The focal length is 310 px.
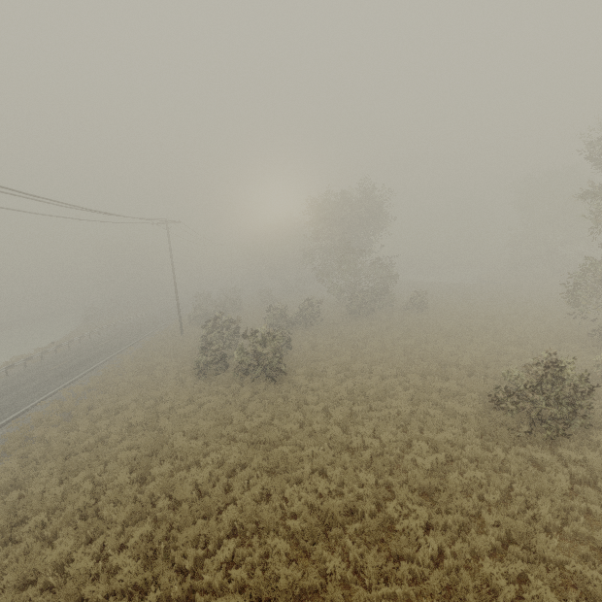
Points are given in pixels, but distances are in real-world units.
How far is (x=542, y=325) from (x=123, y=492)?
25988 mm

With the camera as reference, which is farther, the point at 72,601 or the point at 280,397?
the point at 280,397

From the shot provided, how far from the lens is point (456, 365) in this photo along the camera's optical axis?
691 inches

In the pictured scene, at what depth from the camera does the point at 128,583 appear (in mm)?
7077

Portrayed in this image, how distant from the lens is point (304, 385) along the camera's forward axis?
17.0 meters

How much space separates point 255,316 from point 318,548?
110 ft

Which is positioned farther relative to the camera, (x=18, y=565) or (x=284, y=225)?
(x=284, y=225)

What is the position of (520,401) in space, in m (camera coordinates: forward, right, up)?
(10.77, 7.66, -3.51)

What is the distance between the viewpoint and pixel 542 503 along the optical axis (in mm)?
7723

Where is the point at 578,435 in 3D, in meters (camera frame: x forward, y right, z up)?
(10.31, 9.26, -4.50)

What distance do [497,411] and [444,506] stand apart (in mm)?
5324

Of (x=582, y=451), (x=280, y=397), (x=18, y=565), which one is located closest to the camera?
(x=18, y=565)

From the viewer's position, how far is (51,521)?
9.44 m

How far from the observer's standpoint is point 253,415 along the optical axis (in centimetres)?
1441

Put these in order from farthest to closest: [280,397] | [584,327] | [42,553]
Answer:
1. [584,327]
2. [280,397]
3. [42,553]

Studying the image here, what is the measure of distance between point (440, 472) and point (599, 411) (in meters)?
7.12

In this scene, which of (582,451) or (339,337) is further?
(339,337)

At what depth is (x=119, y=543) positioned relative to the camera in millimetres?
8247

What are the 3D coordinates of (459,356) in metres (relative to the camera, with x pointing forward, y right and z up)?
(18.07, 9.27, -3.28)

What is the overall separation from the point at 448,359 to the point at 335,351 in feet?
24.1
